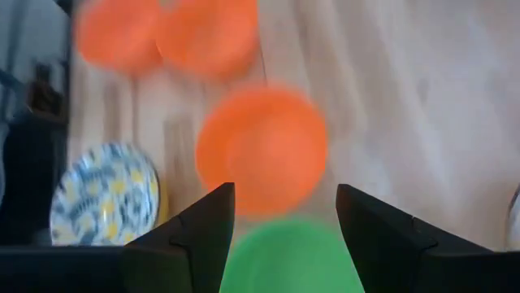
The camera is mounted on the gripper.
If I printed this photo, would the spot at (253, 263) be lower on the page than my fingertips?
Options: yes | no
yes
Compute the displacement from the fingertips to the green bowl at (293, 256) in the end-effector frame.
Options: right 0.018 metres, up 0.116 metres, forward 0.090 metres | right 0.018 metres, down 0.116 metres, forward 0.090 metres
right 0.018 metres, down 0.116 metres, forward 0.090 metres
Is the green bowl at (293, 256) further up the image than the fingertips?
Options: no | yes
no
